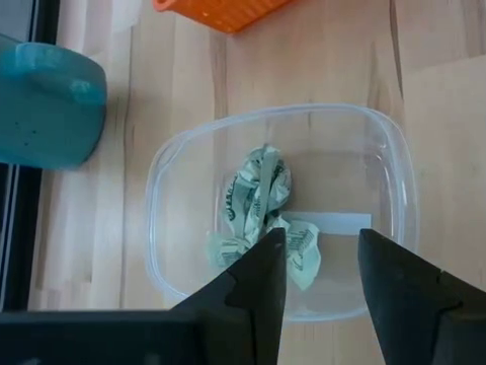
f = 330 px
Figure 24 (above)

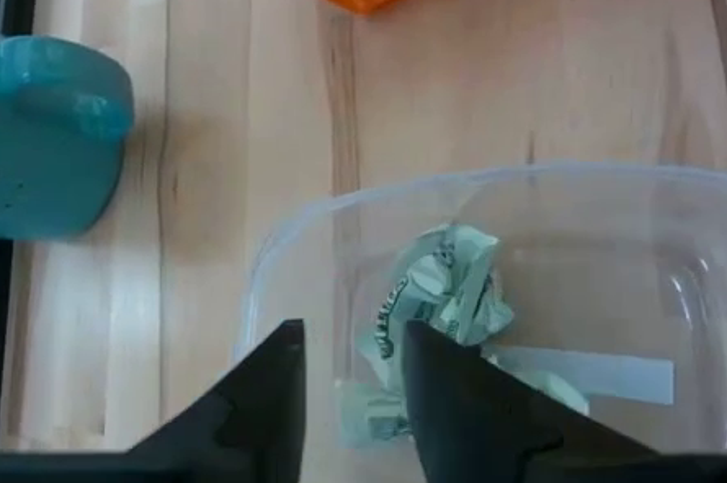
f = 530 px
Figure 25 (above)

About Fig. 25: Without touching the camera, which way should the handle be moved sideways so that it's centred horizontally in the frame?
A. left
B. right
B
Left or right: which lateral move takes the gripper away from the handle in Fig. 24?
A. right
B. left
A
